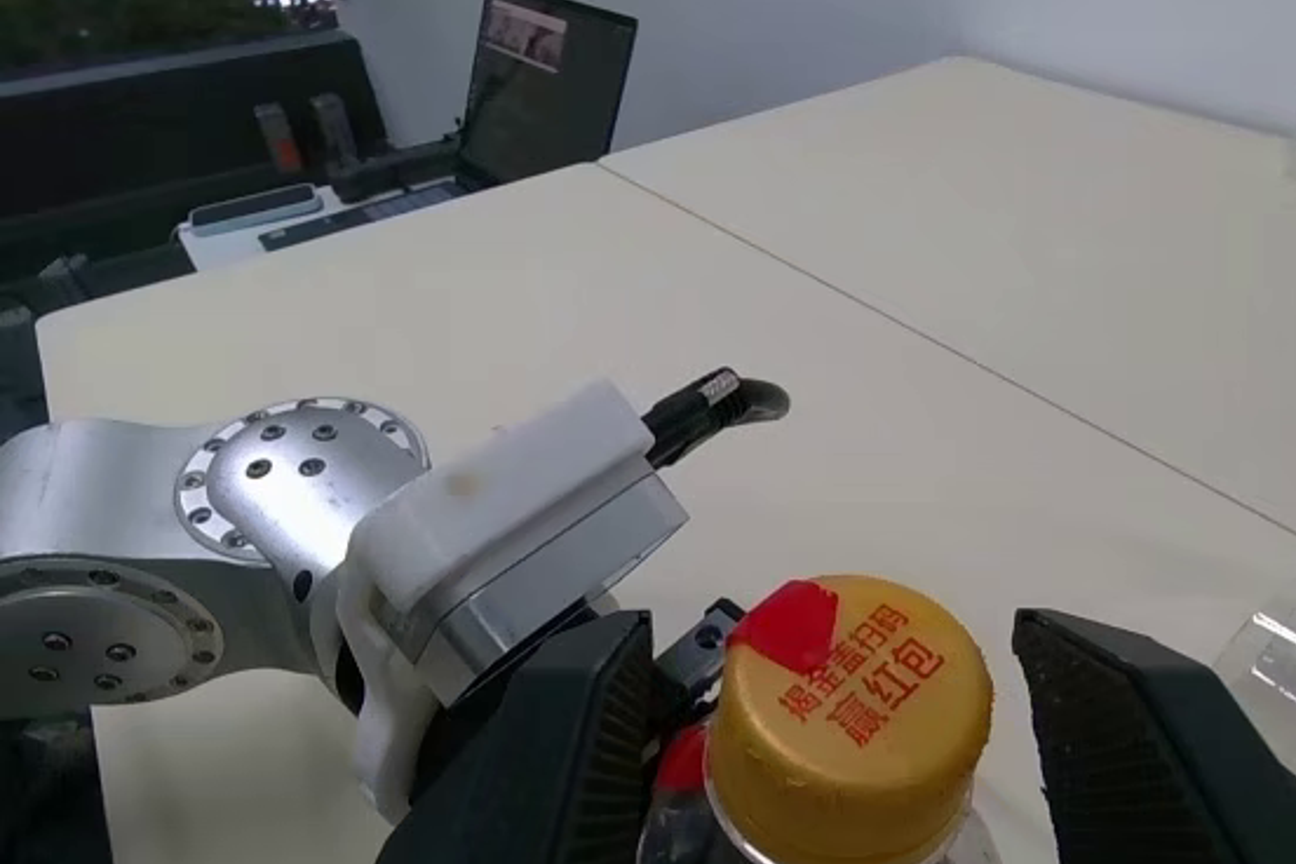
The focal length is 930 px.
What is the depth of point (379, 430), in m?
0.225
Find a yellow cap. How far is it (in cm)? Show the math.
Pixel: (841, 764)
Endpoints: (722, 699), (976, 757)
Size in the image = sqrt((976 - 722)^2 + (757 - 699)^2) = 261 px
True size ≈ 2.6 cm
Distance = focal length * true size / size in the image = 930 * 2.6 / 261 = 9.3 cm
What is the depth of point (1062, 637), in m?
0.097
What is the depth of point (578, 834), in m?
0.066
